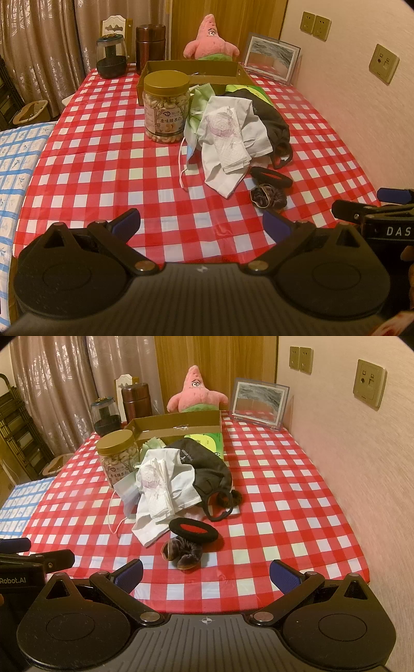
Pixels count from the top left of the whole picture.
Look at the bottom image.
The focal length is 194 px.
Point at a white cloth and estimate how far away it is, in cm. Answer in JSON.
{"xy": [165, 489], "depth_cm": 35.2}
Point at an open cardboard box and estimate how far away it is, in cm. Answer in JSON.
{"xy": [176, 425], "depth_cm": 66.5}
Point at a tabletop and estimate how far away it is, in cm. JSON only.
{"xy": [284, 480], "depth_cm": 44.2}
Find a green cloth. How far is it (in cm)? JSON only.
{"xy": [152, 443], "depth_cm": 41.0}
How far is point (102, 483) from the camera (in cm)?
48.6
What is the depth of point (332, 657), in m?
0.033
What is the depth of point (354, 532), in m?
0.324
